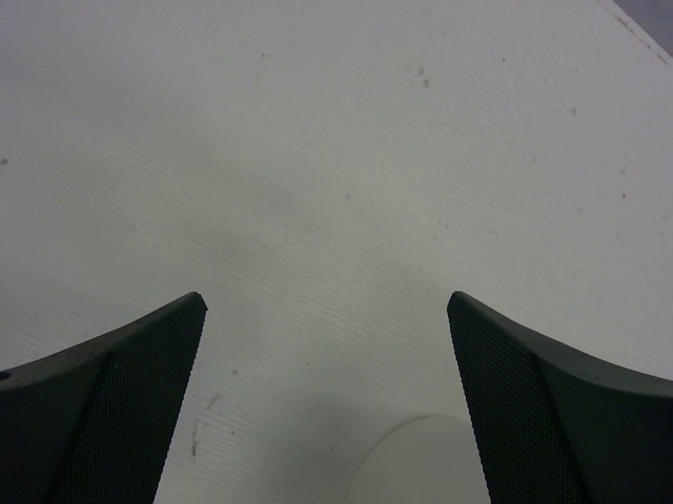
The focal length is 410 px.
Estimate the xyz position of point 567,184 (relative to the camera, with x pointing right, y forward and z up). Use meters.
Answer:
(0.225, 0.409, 0.072)

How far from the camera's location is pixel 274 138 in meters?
0.30

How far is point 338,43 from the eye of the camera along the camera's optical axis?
32.9 centimetres

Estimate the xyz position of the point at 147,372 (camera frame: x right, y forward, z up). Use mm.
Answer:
(-57, 119, -34)

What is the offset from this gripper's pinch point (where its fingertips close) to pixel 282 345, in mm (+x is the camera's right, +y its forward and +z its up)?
(-35, 143, -40)

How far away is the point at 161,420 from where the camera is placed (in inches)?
4.88

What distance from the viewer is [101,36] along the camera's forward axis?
0.27 meters

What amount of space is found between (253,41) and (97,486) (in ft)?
0.98

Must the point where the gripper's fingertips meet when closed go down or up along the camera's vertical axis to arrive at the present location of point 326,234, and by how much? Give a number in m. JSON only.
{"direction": "up", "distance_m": 0.040}

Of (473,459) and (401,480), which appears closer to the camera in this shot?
(401,480)

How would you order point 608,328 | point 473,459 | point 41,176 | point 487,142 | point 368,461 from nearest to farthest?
point 41,176
point 368,461
point 473,459
point 487,142
point 608,328

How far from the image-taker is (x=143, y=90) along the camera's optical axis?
0.27m

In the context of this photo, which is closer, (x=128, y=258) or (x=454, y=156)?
(x=128, y=258)

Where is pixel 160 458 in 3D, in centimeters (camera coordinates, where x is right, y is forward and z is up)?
(-5.5, 12.2, -6.1)

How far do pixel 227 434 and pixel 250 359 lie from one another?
51 millimetres

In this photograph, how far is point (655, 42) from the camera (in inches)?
19.07

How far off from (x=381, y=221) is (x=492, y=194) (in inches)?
4.64

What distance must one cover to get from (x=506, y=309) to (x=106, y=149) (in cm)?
33.8

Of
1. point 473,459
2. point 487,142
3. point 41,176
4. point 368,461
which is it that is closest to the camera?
point 41,176

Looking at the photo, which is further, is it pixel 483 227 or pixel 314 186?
pixel 483 227

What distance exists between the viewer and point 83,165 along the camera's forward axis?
25.6cm

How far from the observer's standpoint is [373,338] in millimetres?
317

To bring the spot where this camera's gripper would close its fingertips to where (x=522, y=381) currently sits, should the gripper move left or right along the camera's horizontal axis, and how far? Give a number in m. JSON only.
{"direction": "right", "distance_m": 0.041}

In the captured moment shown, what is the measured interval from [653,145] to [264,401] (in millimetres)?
503

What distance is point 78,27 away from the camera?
10.30 inches

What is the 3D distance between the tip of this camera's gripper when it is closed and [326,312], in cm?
15.9

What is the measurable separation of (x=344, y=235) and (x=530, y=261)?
188 mm
